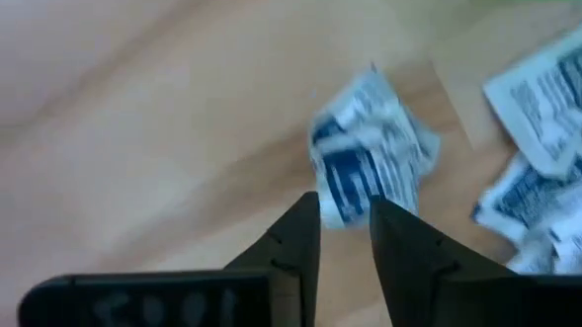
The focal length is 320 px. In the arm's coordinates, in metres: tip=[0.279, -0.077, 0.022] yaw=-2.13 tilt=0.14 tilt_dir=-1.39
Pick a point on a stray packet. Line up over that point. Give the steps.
Stray packet: at (543, 96)
Going straight down, the gripper lands at: (348, 207)
Gap right in the picture: about 0.075 m
Gap up in the picture: about 0.036 m
Picture right, in the arm's axes = (cos(yaw), sin(yaw)) = (cos(-2.13), sin(-2.13)) = (-0.531, -0.848)
Picture up, in the arm's axes = (-sin(yaw), cos(yaw)) = (0.848, -0.531)
Move = gap right * picture right + gap up * picture up = 0.075 * (-0.531, -0.848) + 0.036 * (0.848, -0.531) = (-0.009, -0.083) m
Goal = tip + move = (0.279, -0.077) + (-0.009, -0.083) = (0.270, -0.160) m
Length of the move = sqrt((-0.009)^2 + (-0.083)^2) = 0.083 m
Lined up to begin with (within 0.02 m)? 0.083 >= 0.02, so no
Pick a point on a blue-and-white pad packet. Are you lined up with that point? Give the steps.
Blue-and-white pad packet: at (374, 147)
Going straight down, the gripper lands at: (348, 207)
Gap right in the picture: about 0.008 m
Gap up in the picture: about 0.021 m
Picture right, in the arm's axes = (cos(yaw), sin(yaw)) = (cos(-2.13), sin(-2.13)) = (-0.531, -0.848)
Picture up, in the arm's axes = (-sin(yaw), cos(yaw)) = (0.848, -0.531)
Move = gap right * picture right + gap up * picture up = 0.008 * (-0.531, -0.848) + 0.021 * (0.848, -0.531) = (0.014, -0.018) m
Goal = tip + move = (0.279, -0.077) + (0.014, -0.018) = (0.293, -0.095) m
Length of the move = sqrt(0.014^2 + (-0.018)^2) = 0.023 m
Lined up (within 0.02 m)? 0.023 >= 0.02, so no
